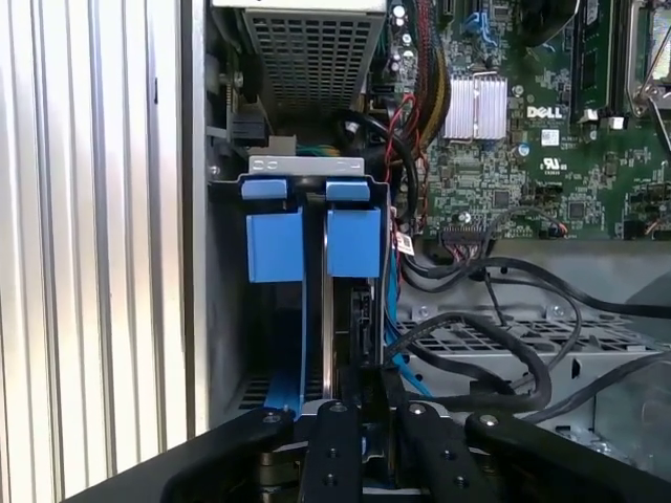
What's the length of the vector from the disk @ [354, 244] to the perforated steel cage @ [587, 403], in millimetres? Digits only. 173
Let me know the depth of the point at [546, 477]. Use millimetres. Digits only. 89
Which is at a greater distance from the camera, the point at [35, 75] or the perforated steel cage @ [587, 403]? point at [35, 75]
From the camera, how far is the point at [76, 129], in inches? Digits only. 11.6
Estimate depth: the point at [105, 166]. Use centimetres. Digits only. 29.8
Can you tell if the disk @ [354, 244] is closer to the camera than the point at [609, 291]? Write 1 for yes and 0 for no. 1
